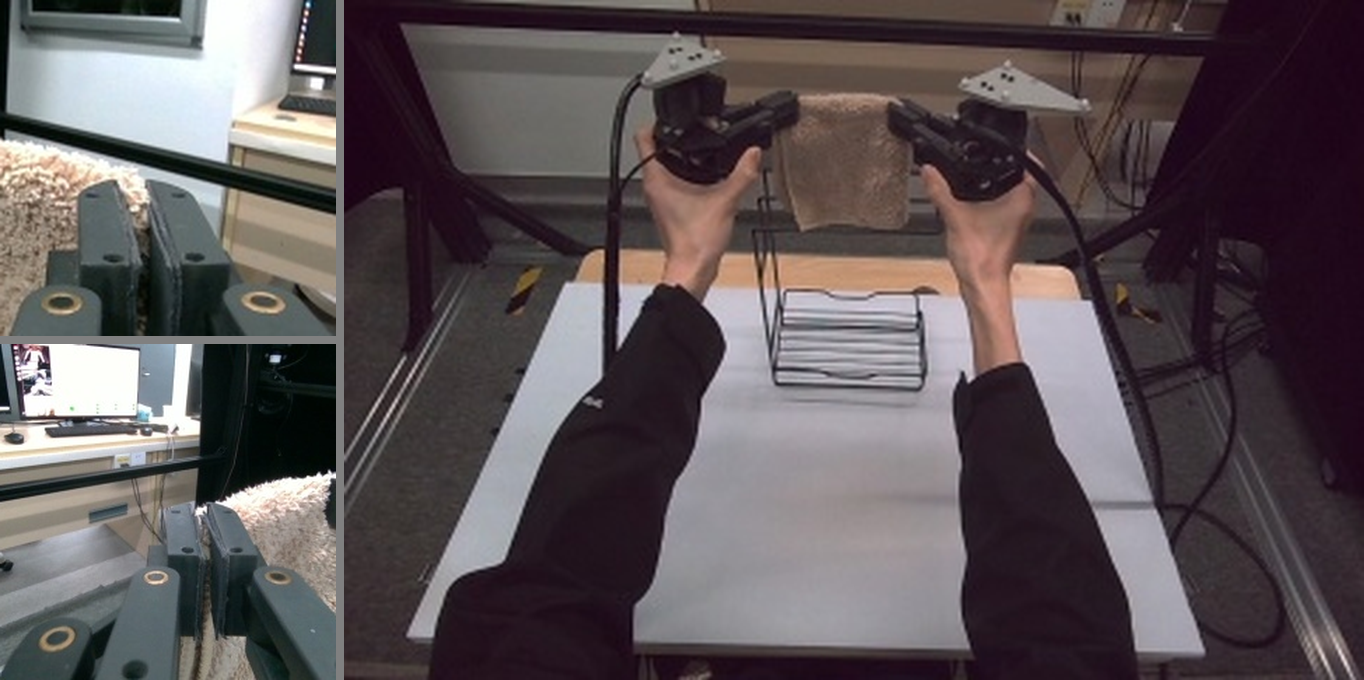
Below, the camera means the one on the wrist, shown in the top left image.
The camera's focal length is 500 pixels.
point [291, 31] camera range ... 5.2 feet.
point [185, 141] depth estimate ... 4.6 feet.
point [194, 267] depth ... 0.3 feet.
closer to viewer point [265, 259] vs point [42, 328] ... Point [42, 328].
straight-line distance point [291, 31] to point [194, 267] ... 5.2 feet.
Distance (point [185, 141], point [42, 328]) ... 4.4 feet.
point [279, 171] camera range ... 4.3 feet.
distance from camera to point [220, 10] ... 4.2 feet.
